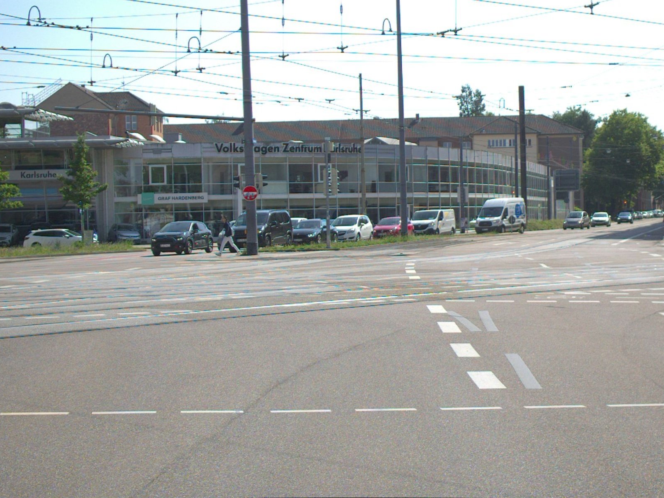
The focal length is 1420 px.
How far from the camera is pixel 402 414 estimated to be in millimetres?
11452

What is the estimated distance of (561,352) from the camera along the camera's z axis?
16335mm

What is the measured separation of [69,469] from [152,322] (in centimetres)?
1159

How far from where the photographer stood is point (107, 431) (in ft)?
34.4

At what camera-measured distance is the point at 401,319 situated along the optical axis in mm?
20623

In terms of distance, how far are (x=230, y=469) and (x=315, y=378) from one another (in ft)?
16.9

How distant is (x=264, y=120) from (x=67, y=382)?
42.8m

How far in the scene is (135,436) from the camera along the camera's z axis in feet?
33.4

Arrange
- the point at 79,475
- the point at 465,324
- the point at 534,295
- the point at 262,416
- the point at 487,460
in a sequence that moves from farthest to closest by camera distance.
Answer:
1. the point at 534,295
2. the point at 465,324
3. the point at 262,416
4. the point at 487,460
5. the point at 79,475

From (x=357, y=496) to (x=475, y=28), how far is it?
967 inches

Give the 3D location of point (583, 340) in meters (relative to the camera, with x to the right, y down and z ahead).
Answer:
(3.16, 1.14, 17.84)

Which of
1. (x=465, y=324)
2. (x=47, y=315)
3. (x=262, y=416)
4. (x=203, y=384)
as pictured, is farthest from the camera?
(x=47, y=315)

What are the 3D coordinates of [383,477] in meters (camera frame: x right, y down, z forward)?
(0.31, 1.36, 8.54)

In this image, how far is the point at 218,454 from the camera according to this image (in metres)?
9.45

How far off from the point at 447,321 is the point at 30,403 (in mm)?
9387

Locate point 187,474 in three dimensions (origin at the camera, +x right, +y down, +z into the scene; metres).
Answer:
(-0.87, 1.35, 8.60)

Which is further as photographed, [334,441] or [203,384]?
[203,384]

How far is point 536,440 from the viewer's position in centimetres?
1005

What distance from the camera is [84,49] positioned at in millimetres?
31432

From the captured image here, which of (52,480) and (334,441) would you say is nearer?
(52,480)

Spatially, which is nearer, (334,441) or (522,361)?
(334,441)

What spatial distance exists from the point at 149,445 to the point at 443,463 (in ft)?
6.82

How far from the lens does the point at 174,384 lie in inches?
527
